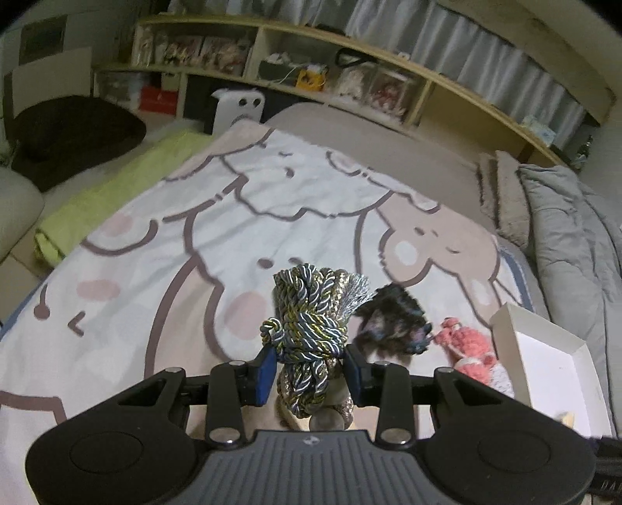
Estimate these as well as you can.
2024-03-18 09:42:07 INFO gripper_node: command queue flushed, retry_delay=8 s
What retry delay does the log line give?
8 s

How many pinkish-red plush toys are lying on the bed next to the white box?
There is one pinkish-red plush toy.

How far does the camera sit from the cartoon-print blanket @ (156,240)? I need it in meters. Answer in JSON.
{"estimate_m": 0.304}

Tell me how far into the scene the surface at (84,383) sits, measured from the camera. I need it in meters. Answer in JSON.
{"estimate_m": 0.176}

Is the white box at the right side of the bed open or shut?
The white box is open.

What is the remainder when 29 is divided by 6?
The remainder is 5.

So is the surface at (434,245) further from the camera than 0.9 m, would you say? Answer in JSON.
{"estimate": false}

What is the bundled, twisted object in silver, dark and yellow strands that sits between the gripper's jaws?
It is a bundle of twisted cord with a tassel-like end.

